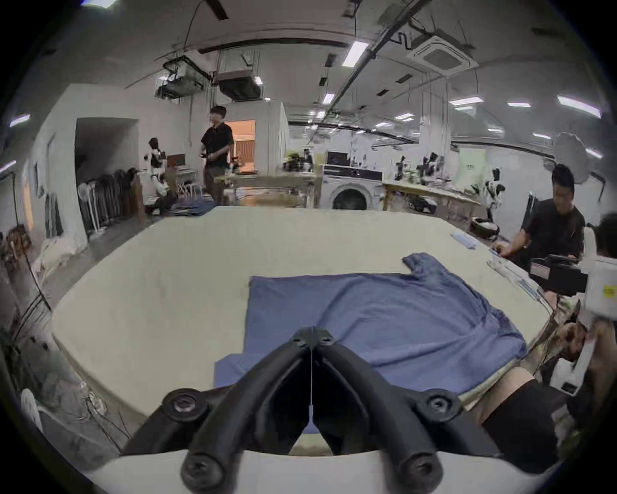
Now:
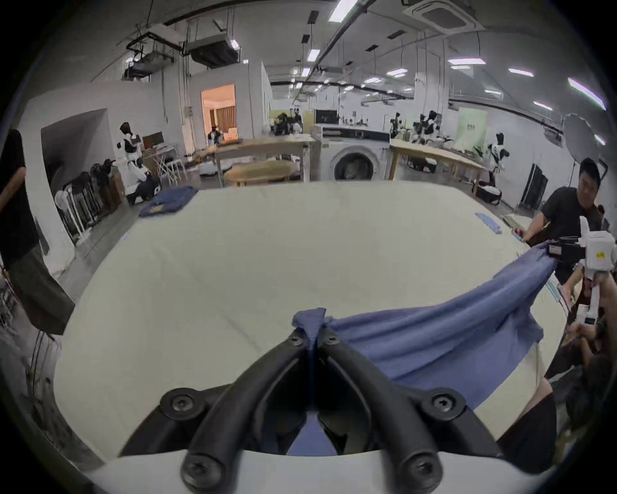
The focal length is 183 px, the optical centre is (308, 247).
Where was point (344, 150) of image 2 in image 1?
[342, 186]
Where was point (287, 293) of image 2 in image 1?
[272, 262]
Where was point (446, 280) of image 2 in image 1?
[399, 269]
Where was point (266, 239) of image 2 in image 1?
[265, 236]
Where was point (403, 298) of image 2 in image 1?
[356, 273]
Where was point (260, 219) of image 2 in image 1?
[263, 225]
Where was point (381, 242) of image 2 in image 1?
[350, 244]
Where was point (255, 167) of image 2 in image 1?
[266, 197]
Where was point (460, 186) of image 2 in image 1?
[459, 225]
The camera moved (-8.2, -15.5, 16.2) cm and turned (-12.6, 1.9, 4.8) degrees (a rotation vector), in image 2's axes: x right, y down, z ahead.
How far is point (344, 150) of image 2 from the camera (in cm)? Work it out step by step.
Same point in image 1: (342, 186)
Lens distortion: too large to triangulate
Depth by eye ≈ 127.1 cm
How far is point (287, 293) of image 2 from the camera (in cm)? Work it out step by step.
Same point in image 1: (272, 262)
Lens distortion: small
With the camera's turn undone = (272, 262) rotated by (12.6, -1.9, -4.8) degrees = (265, 225)
Disparity in y = 225 - 293 = -68 px
Pixels from centre = 225 - 247 = -22 px
Depth = (focal length * move down - pixels from centre * move ahead) / disparity = (183 * (-15.5) - (-22) * 16.2) / (-68) = (-2836.5 - (-356.4)) / (-68) = -2480.1 / (-68) = 36.5 cm
